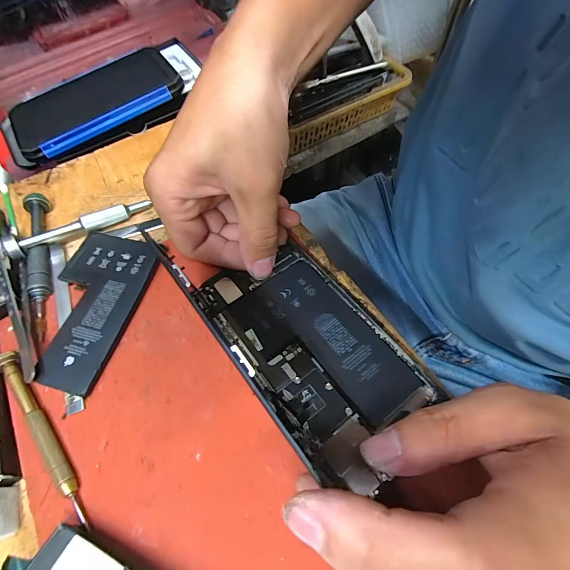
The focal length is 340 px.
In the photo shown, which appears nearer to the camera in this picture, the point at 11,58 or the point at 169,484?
the point at 169,484

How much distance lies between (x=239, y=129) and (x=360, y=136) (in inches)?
18.77

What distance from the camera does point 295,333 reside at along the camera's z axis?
0.673 ft

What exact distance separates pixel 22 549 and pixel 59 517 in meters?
0.023

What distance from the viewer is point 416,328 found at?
15.62 inches

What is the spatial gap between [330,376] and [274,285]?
2.71 inches

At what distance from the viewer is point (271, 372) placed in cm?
19.4

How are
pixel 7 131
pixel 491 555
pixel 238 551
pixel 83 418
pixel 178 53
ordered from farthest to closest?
pixel 178 53 > pixel 7 131 > pixel 83 418 > pixel 238 551 > pixel 491 555

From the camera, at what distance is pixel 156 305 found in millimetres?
222

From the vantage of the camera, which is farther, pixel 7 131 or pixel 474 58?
pixel 7 131

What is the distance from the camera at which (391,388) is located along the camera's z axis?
18.7 centimetres

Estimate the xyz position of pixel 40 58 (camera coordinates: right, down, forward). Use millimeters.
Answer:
(-307, -284, 422)

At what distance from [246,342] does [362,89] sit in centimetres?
48.4

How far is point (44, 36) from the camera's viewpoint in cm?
45.2

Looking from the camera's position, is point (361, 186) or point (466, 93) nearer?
point (466, 93)

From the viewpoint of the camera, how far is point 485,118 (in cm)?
22.0

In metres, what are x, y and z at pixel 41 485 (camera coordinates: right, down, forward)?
(-0.125, 0.103, 0.173)

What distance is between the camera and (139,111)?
32.0cm

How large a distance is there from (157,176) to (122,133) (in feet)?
0.636

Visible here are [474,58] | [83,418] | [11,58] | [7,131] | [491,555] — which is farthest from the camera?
[11,58]

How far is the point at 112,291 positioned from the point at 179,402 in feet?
0.285

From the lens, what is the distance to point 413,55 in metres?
0.549

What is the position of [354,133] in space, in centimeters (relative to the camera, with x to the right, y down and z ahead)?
(12.0, -26.3, 58.4)
